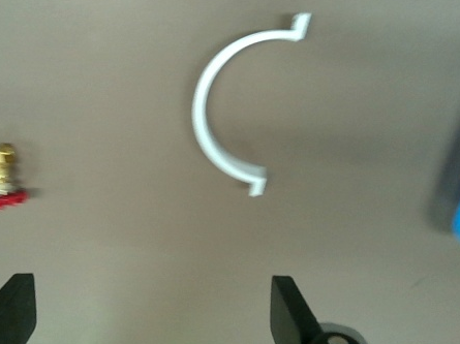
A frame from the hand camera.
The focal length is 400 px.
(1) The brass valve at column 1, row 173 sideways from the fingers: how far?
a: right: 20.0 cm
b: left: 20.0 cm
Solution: b
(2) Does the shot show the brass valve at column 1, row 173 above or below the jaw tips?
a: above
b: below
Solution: a
